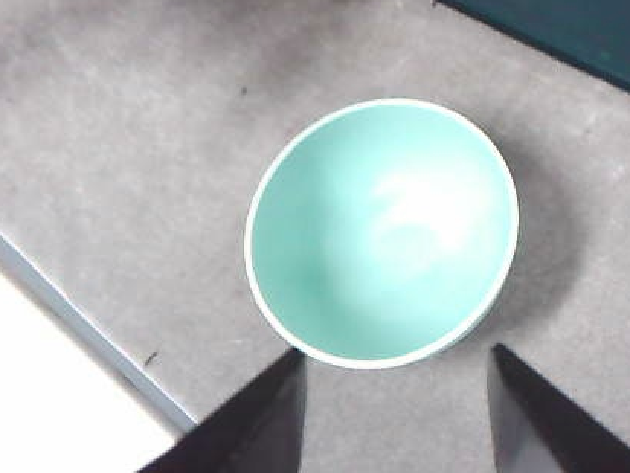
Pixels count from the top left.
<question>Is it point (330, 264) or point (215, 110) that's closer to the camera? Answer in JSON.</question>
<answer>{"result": "point (330, 264)"}</answer>
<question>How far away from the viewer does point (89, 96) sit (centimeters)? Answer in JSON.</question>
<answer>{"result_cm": 45.2}</answer>
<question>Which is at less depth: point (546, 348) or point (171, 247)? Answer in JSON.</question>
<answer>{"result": "point (546, 348)"}</answer>
